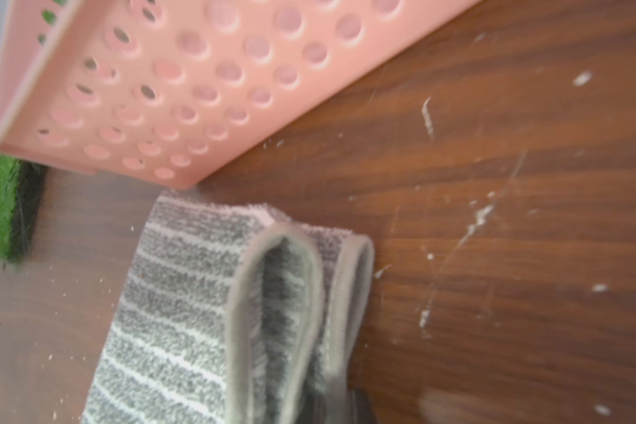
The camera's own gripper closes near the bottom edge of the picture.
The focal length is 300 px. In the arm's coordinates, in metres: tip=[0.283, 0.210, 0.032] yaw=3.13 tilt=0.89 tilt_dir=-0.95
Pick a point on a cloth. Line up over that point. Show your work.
Cloth: at (201, 358)
Where the gripper would land: (352, 395)
Offset right in the image ≈ -0.044 m
Offset up in the image ≈ 0.011 m
Image right, in the arm's axes = (cos(yaw), sin(yaw)) = (cos(3.13), sin(3.13)) = (-1.000, 0.012)
Image up, in the arm's axes = (-sin(yaw), cos(yaw)) = (-0.012, -1.000)
Move = offset right · image right + offset up · image up = -0.044 · (-1.000, 0.012) + 0.011 · (-0.012, -1.000) = (0.044, -0.012) m
Target = tip + move = (0.283, 0.210) + (0.044, -0.012) = (0.327, 0.198) m
Distance to move = √(0.044² + (-0.012)²) = 0.046 m
Lined up before moving (within 0.02 m)? 0.046 ≥ 0.02, so no
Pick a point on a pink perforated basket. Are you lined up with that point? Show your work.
Pink perforated basket: at (180, 61)
Where the gripper would land: (352, 395)
Offset right in the image ≈ -0.033 m
Offset up in the image ≈ 0.109 m
Image right, in the arm's axes = (cos(yaw), sin(yaw)) = (cos(3.13), sin(3.13)) = (-1.000, 0.012)
Image up, in the arm's axes = (-sin(yaw), cos(yaw)) = (-0.012, -1.000)
Move = offset right · image right + offset up · image up = -0.033 · (-1.000, 0.012) + 0.109 · (-0.012, -1.000) = (0.032, -0.109) m
Target = tip + move = (0.283, 0.210) + (0.032, -0.109) = (0.315, 0.101) m
Distance to move = √(0.032² + (-0.109)²) = 0.114 m
Lined up (within 0.02 m)? 0.114 ≥ 0.02, so no
